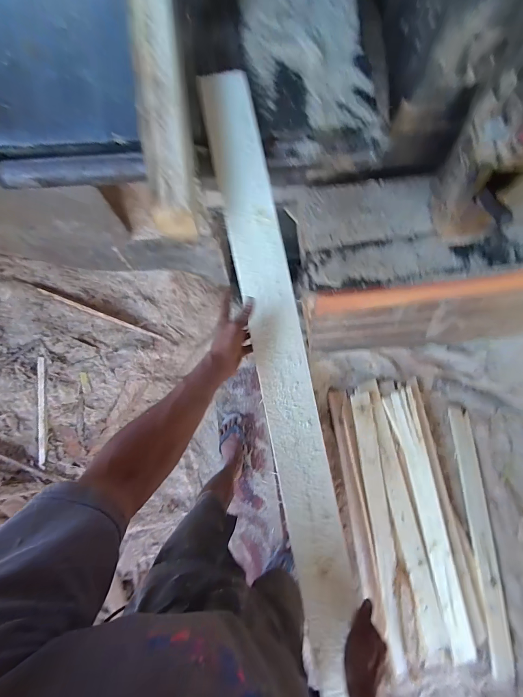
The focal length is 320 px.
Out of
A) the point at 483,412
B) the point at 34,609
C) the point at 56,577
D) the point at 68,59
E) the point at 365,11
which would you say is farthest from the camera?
the point at 483,412

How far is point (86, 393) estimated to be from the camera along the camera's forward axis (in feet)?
4.02

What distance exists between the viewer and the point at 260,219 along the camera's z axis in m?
0.63

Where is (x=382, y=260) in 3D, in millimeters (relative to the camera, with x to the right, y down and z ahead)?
(333, -226, 880)

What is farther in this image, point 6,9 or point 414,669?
point 414,669

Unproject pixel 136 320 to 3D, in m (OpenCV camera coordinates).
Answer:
(-0.470, -0.089, 1.299)

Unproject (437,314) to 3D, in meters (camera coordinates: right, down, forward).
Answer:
(0.651, -0.111, 1.152)

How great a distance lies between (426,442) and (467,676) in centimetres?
93.1

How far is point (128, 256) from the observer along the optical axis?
115.2 centimetres

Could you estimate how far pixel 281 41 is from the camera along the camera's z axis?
2.380 ft

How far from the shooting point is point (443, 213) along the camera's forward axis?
831 millimetres

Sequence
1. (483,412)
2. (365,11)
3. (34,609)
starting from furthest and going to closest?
(483,412) → (365,11) → (34,609)

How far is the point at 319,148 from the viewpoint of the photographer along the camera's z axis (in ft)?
2.25

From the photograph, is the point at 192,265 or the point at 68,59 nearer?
the point at 68,59

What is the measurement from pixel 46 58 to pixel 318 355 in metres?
1.16

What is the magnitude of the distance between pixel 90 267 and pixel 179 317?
0.33m

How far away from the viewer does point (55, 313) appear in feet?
3.94

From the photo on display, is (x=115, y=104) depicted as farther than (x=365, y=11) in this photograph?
No

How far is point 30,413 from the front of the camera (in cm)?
119.8

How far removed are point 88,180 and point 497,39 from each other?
0.80 m

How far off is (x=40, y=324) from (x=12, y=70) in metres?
0.71

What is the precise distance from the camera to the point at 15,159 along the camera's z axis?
699 mm

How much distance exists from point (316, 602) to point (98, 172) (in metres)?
0.90
